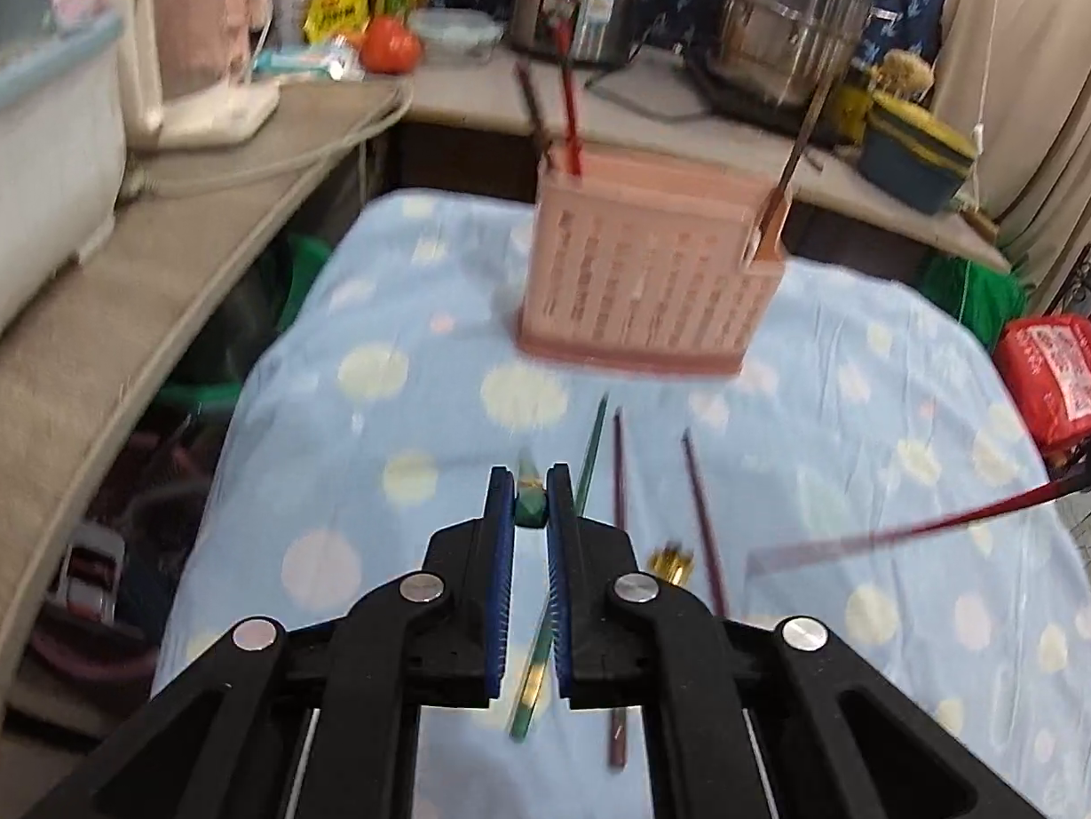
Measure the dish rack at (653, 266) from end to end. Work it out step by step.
Physical size ≈ 16.0 cm
Opposite edges: (640, 371), (671, 158)
Apparent size = √((671 - 640)² + (371 - 158)²) = 215 px
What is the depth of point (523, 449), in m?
0.346
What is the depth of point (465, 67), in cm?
82.0
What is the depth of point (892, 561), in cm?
30.0
